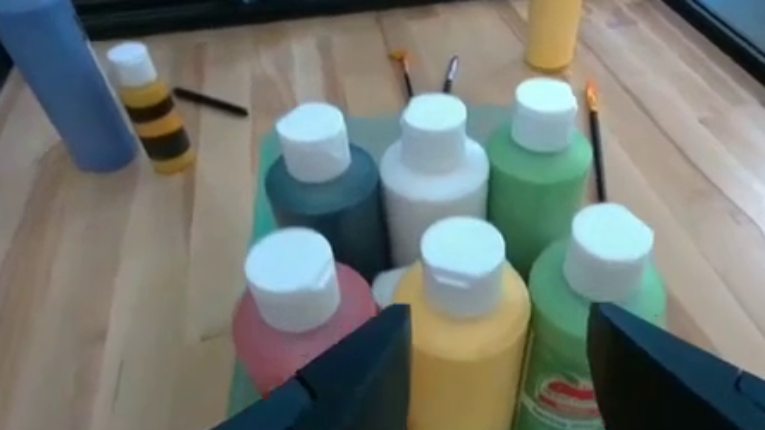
With y measured upward from the image's bottom edge, is the y of the yellow bottle at (464, 289) less than the y of the green bottle at (540, 148)?
=> yes
Imagine arms parked at each side of the frame. Which arm, left or right, would need to stretch less to reach the green bottle at (540, 148)?
=> right
